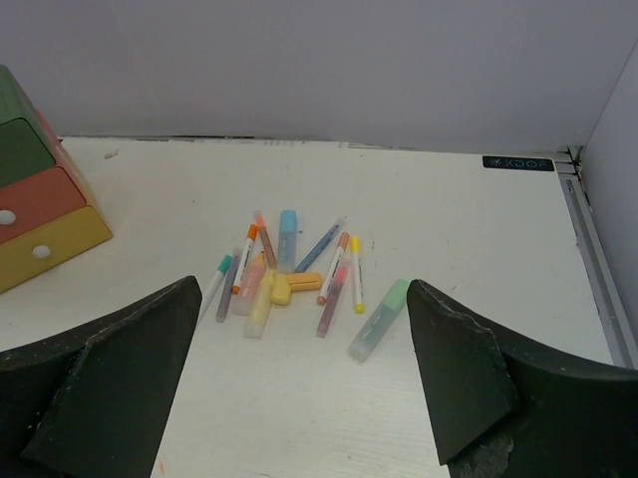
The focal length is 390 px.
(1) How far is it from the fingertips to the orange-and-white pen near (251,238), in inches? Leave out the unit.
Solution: 17.6
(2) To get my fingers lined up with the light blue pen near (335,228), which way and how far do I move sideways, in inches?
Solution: right: 1.1
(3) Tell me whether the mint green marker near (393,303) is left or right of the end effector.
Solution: right
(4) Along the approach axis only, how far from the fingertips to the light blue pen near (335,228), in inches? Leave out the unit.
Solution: 12.1
